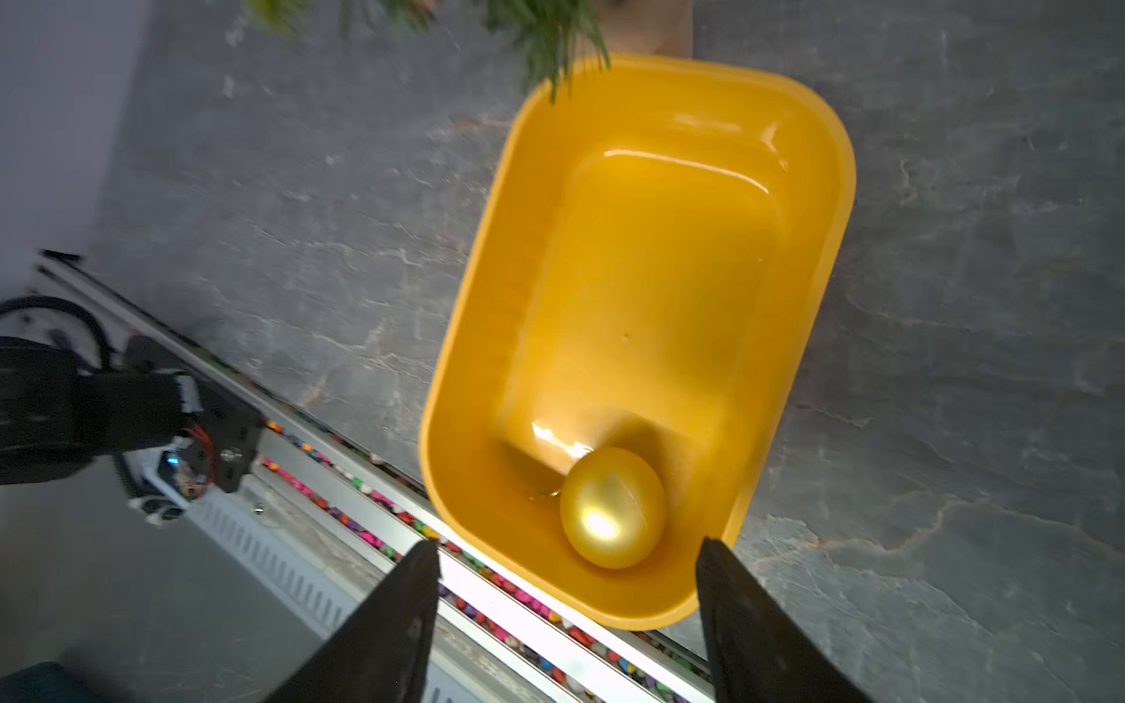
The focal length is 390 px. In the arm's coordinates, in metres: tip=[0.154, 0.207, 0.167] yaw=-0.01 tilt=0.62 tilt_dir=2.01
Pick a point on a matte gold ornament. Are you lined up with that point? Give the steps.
Matte gold ornament: pixel (612, 508)
Spot straight below the gripper: (636, 464)
Gap right in the image ≈ -0.012 m
Gap up in the image ≈ -0.020 m
Image right, in the arm's axes = (cos(yaw), sin(yaw)) = (cos(-0.01), sin(-0.01)) = (1.000, -0.010)
Image up, in the arm's axes = (-sin(yaw), cos(yaw)) = (0.010, 1.000)
Move = gap right × image right + gap up × image up = -0.012 × (1.000, -0.010) + (-0.020) × (0.010, 1.000) = (-0.012, -0.020) m
Target = tip + move = (0.154, 0.207) + (-0.012, -0.020) = (0.142, 0.187) m
Length of the move = √((-0.012)² + (-0.020)²) = 0.023 m
Lined up (within 0.02 m)? 0.023 ≥ 0.02, so no
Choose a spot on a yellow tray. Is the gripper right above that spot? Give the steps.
Yellow tray: pixel (462, 340)
Spot straight below the gripper: (636, 464)
Gap right in the image ≈ -0.094 m
Gap up in the image ≈ 0.062 m
Image right, in the arm's axes = (cos(yaw), sin(yaw)) = (cos(-0.01), sin(-0.01)) = (1.000, -0.010)
Image up, in the arm's axes = (-sin(yaw), cos(yaw)) = (0.010, 1.000)
Move = gap right × image right + gap up × image up = -0.094 × (1.000, -0.010) + 0.062 × (0.010, 1.000) = (-0.093, 0.063) m
Target = tip + move = (0.154, 0.207) + (-0.093, 0.063) = (0.061, 0.270) m
Length of the move = √((-0.093)² + 0.063²) = 0.112 m
Lined up (within 0.02 m)? 0.112 ≥ 0.02, so no
